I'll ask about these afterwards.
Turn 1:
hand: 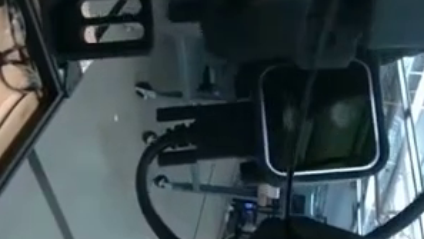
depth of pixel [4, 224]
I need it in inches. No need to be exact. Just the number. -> 82
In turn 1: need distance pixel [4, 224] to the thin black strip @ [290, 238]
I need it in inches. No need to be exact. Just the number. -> 88
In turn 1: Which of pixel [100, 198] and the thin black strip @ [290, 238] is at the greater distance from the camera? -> pixel [100, 198]
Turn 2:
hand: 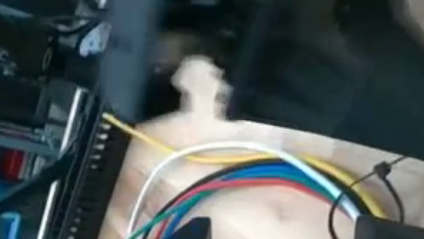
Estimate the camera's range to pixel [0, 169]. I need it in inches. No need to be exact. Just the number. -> 106
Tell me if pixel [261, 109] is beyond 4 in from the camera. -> Yes.
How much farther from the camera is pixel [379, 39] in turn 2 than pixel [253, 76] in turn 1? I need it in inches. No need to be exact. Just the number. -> 1
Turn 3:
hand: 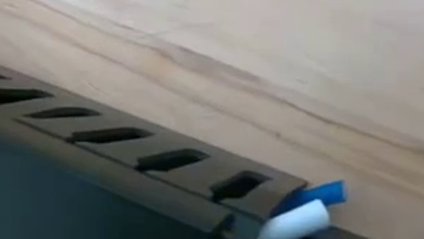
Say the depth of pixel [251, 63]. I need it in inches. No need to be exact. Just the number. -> 4
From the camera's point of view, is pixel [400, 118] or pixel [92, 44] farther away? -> pixel [92, 44]
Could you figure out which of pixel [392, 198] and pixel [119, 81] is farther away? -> pixel [119, 81]
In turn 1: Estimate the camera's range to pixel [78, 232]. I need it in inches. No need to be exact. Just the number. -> 109
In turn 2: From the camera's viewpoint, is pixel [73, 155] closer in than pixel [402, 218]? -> No.
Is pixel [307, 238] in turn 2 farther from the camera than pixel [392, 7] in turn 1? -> Yes.
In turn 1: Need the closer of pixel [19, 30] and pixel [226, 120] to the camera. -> pixel [226, 120]
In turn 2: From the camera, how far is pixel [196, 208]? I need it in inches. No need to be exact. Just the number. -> 16
